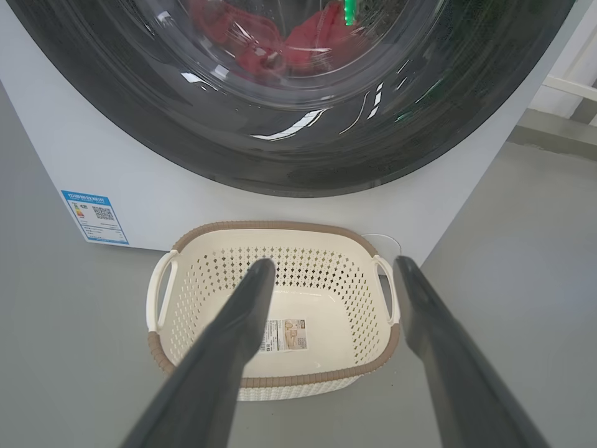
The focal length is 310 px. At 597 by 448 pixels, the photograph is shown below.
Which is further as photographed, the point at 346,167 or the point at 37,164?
the point at 37,164

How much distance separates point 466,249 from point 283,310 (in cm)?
42.4

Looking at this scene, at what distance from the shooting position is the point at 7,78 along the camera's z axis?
0.33 m

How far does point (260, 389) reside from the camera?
12.22 inches

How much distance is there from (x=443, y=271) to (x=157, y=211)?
1.701 ft

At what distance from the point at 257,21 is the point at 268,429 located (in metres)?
0.49

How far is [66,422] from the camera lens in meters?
0.37

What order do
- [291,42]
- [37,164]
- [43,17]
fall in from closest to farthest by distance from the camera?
[43,17] < [291,42] < [37,164]

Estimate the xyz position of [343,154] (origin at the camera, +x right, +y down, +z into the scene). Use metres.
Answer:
(0.048, -0.073, 0.318)

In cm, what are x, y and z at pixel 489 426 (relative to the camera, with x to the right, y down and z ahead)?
(3.3, 3.5, 4.9)

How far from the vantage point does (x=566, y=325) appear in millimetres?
525

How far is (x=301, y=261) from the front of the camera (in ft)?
1.61

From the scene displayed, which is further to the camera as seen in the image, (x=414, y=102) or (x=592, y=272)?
(x=592, y=272)

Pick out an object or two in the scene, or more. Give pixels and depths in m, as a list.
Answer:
- washing machine (47, 149): 0.398 m
- red clothes (308, 47): 0.355 m

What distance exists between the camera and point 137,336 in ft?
1.48

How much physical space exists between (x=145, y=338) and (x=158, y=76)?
0.35 meters

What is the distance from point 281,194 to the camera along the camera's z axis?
0.37 meters

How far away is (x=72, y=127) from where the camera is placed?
0.37m
